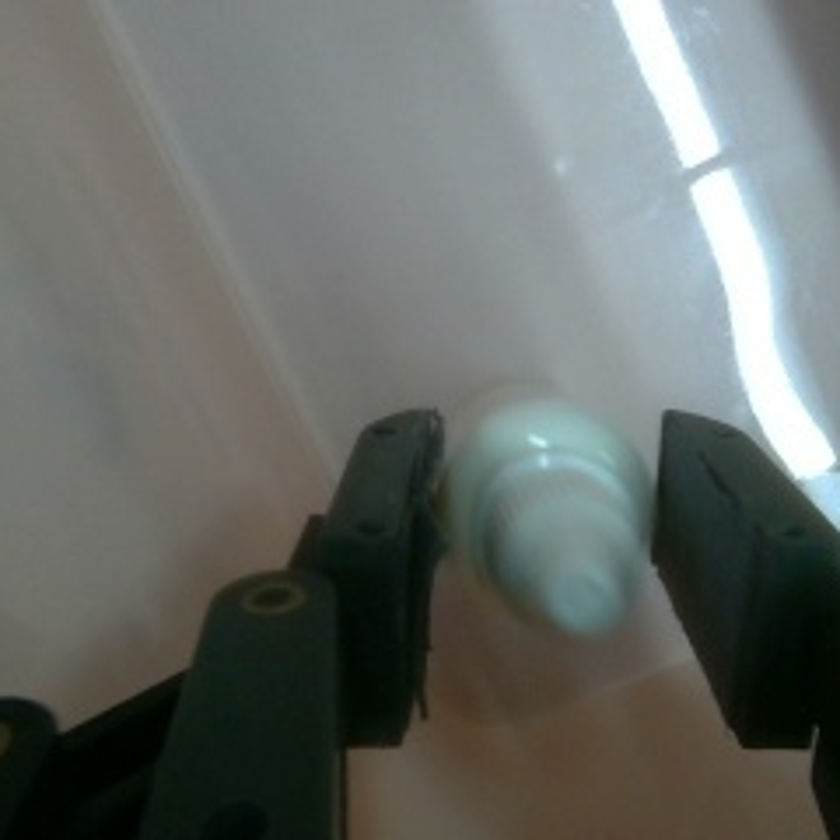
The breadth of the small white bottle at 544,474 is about 25 millimeters.
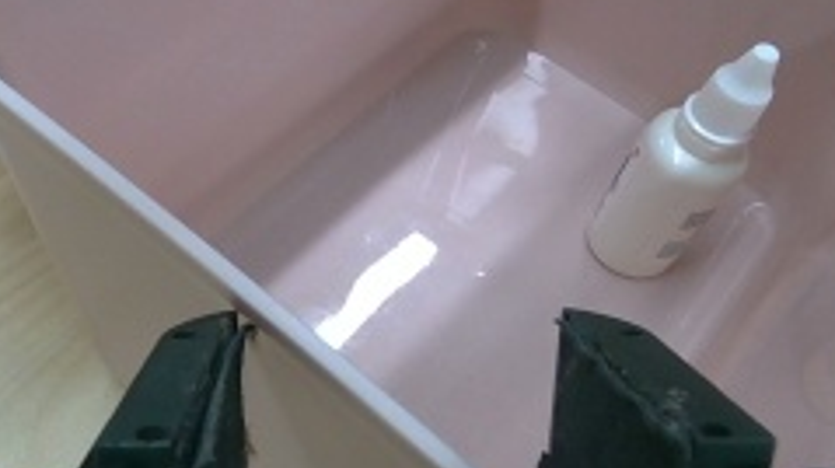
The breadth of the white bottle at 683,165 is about 28 millimeters.
